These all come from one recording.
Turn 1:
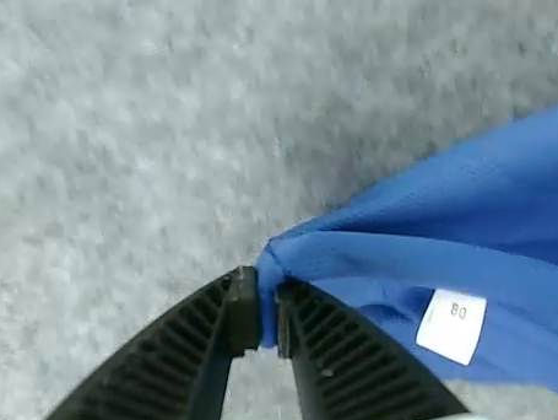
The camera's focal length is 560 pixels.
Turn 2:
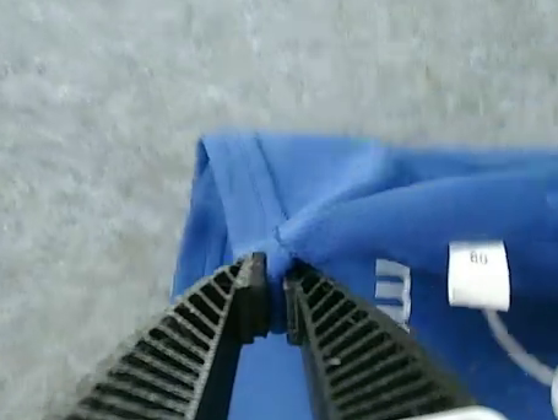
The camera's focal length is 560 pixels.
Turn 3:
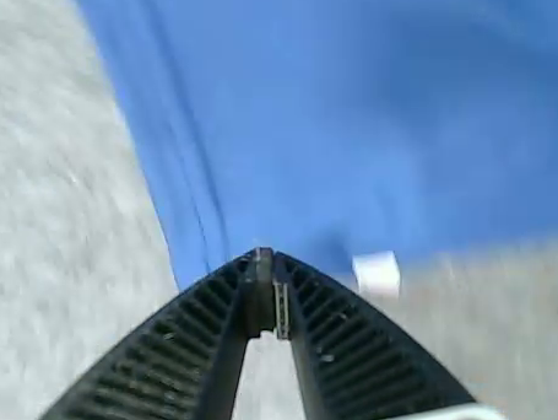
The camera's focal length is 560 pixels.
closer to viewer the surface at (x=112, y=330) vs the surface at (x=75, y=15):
surface at (x=75, y=15)
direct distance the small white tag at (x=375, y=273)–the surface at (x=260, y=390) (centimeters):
6.6
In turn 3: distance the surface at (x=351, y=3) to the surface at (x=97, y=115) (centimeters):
8.5
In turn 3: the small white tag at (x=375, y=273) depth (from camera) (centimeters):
19.3
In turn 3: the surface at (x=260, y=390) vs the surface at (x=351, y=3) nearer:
surface at (x=351, y=3)
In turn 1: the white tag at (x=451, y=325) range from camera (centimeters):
16.0
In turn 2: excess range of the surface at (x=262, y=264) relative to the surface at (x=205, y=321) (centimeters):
2.1
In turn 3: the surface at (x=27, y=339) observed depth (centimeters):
21.2
